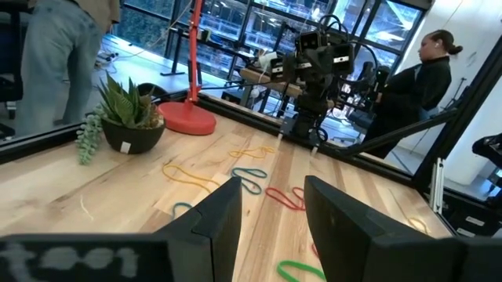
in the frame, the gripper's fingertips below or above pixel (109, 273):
Above.
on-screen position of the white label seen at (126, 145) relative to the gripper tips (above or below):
Above.
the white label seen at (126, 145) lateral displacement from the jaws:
217 millimeters left.
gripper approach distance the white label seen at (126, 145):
291 millimeters.
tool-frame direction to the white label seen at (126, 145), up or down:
Down.
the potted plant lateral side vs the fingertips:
Left.
